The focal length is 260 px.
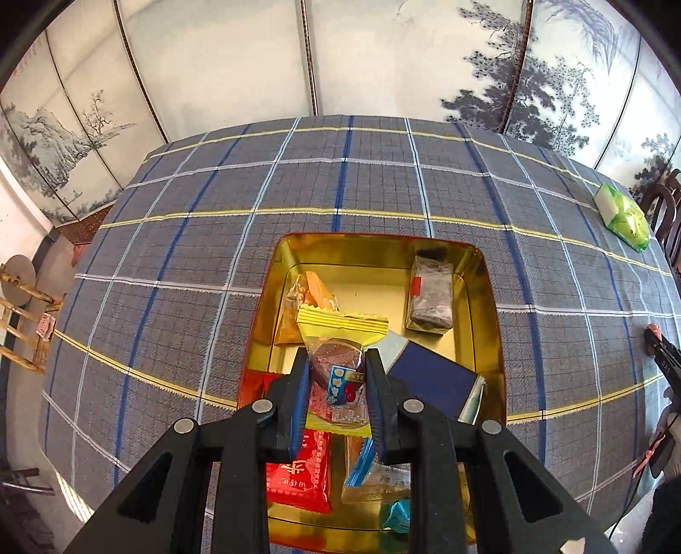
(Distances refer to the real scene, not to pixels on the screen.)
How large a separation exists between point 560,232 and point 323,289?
34.1cm

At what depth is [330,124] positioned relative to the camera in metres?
0.403

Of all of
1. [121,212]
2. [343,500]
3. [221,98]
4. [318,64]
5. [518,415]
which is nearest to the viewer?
[343,500]

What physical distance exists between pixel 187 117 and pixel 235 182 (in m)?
0.491

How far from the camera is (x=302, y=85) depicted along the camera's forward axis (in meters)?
0.488

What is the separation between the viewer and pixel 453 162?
33.5 cm

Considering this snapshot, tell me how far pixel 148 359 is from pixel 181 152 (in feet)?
1.413

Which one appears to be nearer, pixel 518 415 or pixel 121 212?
pixel 518 415

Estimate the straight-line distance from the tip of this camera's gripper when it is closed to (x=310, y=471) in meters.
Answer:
0.099

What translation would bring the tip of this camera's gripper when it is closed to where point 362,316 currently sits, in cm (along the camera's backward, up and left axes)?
(0.8, 2.2, -1.1)

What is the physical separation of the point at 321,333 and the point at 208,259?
207 mm

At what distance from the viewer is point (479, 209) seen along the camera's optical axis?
285mm

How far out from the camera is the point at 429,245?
207 millimetres

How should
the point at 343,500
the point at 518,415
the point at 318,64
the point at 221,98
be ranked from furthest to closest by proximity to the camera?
the point at 221,98 > the point at 318,64 > the point at 518,415 > the point at 343,500

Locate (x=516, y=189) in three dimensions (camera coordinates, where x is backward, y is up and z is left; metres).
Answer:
(-0.306, 0.151, -0.267)

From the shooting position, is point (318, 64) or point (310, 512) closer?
point (310, 512)

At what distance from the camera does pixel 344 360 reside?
0.110 m

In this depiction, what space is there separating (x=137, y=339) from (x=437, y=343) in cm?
30.7

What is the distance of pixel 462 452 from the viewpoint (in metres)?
0.061

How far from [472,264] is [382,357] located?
115 mm

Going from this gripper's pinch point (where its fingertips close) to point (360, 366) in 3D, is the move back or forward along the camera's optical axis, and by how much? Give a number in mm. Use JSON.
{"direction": "back", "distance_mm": 21}

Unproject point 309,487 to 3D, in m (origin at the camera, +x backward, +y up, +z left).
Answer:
(-0.147, -0.140, 0.021)

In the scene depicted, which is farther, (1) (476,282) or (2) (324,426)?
(1) (476,282)

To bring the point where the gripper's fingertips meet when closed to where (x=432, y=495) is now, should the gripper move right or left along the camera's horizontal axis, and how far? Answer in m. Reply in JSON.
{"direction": "right", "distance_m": 0.020}

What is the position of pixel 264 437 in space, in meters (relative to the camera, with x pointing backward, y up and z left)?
(-0.066, -0.043, 0.022)

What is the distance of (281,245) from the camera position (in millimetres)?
210

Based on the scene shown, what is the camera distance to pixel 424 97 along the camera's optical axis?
479 millimetres
